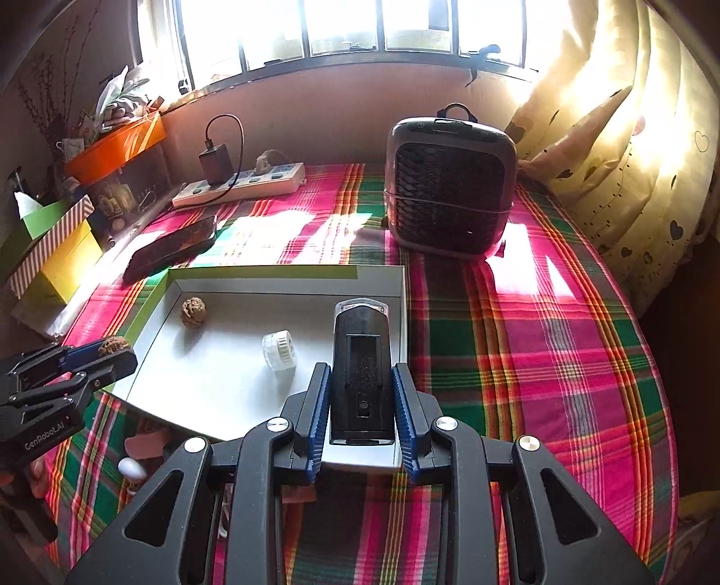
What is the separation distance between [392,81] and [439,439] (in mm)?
542

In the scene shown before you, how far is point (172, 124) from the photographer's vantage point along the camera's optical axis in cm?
44.8

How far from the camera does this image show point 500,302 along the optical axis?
0.750ft

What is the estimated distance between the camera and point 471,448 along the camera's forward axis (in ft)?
0.210

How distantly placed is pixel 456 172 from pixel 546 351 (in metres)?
0.166

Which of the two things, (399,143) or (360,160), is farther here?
(360,160)

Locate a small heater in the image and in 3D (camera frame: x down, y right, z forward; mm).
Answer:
(450, 189), at (-95, 77, 210)

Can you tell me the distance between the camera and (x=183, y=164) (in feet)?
1.729

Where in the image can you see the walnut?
(114,346)

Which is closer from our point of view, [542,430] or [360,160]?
[542,430]

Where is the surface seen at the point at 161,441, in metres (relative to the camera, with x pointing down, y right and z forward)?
(0.098, -0.137, 0.139)

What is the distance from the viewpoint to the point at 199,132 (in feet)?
1.542

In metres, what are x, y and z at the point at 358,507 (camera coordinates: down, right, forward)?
(0.123, 0.001, 0.133)

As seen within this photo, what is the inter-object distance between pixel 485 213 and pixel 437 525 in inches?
9.30

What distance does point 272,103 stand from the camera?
16.92 inches

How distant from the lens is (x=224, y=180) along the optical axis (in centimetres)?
41.3

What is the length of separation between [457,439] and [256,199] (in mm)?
436

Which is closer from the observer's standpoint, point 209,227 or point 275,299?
point 275,299

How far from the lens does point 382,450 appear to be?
15.5 cm
